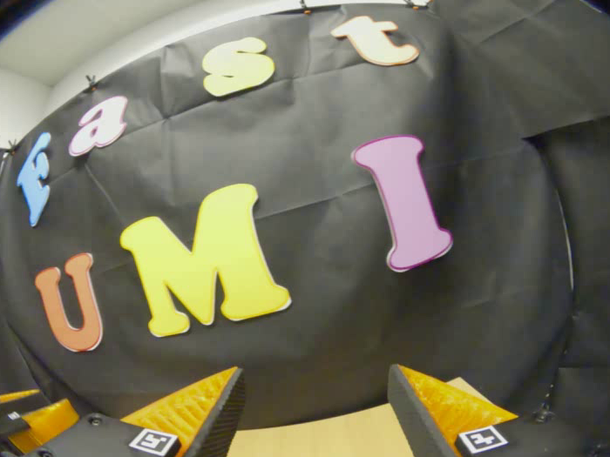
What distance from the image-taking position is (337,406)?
51.5 cm

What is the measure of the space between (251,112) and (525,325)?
3.076ft

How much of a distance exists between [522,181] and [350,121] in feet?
1.601

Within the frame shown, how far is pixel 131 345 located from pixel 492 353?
921mm

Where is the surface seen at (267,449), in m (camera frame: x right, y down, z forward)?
(-0.090, 0.544, 0.425)

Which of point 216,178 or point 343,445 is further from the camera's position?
point 216,178

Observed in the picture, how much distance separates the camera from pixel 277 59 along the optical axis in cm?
69.8

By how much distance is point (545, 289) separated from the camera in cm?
51.5

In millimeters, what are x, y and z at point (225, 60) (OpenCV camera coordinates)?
(-245, -592, 688)

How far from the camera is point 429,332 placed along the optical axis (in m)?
0.543

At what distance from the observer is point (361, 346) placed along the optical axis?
1.785 feet

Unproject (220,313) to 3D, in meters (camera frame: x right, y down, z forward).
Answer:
(-0.188, 0.208, 0.564)

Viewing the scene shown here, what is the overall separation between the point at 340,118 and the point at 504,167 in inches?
17.76

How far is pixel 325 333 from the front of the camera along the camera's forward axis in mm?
550

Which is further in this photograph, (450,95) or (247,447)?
(450,95)

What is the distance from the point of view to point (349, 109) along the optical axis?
25.42 inches

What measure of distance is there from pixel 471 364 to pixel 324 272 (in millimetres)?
460

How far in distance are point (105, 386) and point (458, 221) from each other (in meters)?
1.084

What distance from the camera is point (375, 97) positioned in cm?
64.0

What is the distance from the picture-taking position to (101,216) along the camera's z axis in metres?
0.616

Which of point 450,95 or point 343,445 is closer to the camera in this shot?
point 343,445
